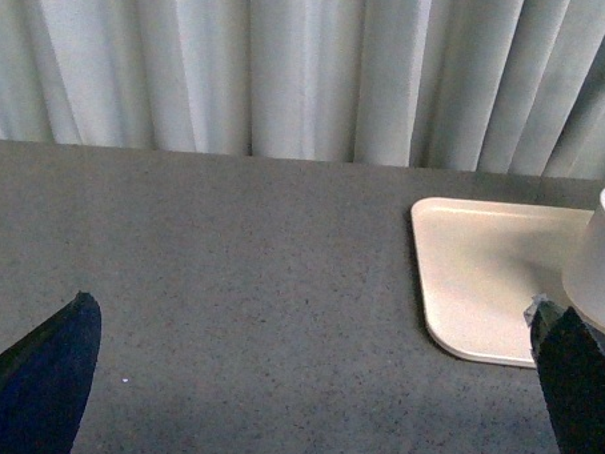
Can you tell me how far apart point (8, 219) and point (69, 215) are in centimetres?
6.4

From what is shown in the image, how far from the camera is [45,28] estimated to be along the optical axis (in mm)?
573

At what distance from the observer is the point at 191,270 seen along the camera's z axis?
48.3 cm

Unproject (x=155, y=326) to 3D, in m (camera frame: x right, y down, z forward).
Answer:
(-0.117, 0.079, 0.419)

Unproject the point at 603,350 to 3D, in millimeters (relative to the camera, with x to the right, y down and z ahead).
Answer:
(46, 19, 86)

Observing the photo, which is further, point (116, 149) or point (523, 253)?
point (116, 149)

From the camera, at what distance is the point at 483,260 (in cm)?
52.1

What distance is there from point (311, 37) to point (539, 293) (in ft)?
1.161

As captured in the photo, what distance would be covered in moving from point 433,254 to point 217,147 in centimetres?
33.0

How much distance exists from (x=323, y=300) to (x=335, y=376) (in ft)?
0.271

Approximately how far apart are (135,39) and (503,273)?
19.11 inches

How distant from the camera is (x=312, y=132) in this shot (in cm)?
67.7

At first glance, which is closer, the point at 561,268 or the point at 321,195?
the point at 561,268

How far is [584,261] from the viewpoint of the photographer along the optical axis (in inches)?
16.27

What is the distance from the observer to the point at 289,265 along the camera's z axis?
49.7 cm

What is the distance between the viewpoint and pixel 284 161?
690 mm

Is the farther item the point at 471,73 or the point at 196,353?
the point at 471,73

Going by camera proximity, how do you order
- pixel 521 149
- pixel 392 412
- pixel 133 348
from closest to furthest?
pixel 392 412 → pixel 133 348 → pixel 521 149

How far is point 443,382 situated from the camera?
0.392 metres

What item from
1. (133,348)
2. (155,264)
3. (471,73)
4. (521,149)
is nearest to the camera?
(133,348)

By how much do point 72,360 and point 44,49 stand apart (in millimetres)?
617

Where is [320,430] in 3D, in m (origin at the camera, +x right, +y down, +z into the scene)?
(0.011, 0.132, 0.352)

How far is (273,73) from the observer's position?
0.614 m
